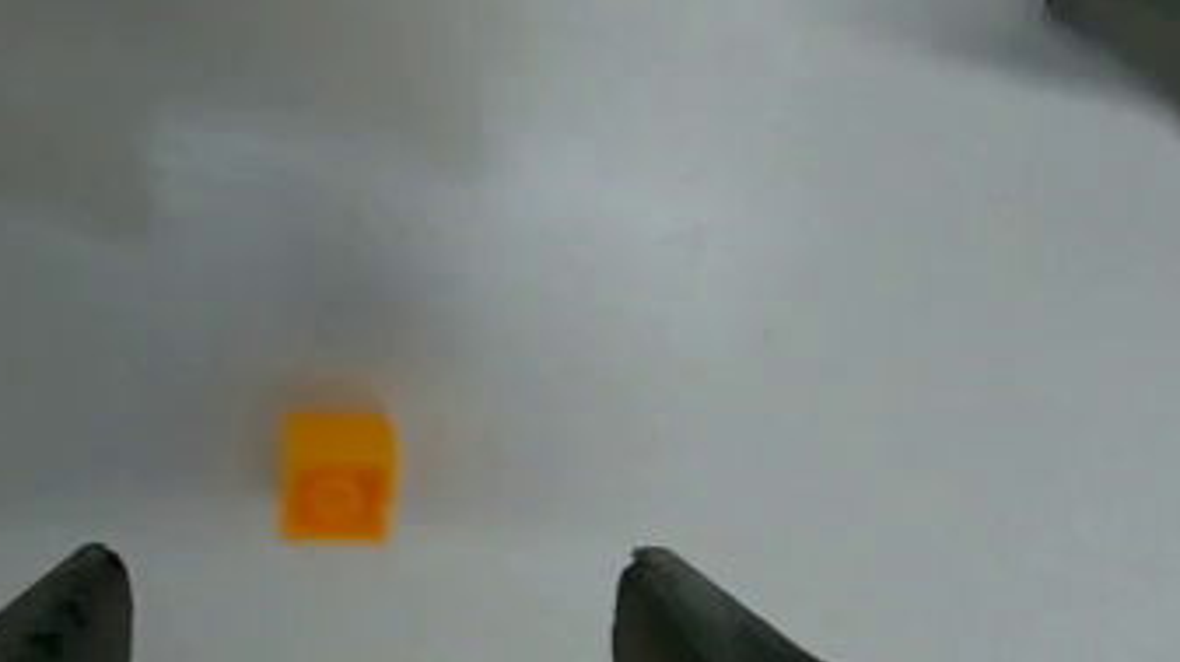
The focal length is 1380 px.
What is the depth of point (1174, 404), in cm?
21.4
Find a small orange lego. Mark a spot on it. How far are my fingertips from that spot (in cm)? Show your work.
Where the fingertips would meet: pixel (369, 583), depth ≈ 14.9 cm
Small orange lego: pixel (337, 471), depth ≈ 19.5 cm
Ahead = object depth - fingertip depth = 19.5 - 14.9 = 4.6 cm
Right of the fingertips ≈ -0.5 cm
Down from the fingertips ≈ -0.9 cm
Straight-line distance = sqrt(ahead^2 + right^2 + down^2) = sqrt(4.6^2 + (-0.5)^2 + (-0.9)^2) = 4.7 cm
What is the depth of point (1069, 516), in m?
0.225
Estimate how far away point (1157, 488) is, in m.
0.223
